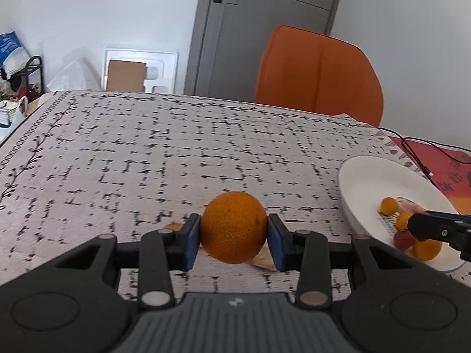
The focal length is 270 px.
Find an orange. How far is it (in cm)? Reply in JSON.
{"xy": [233, 227], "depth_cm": 11.7}
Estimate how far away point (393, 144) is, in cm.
48.2
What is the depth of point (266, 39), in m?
1.520
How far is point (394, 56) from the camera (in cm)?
103.2
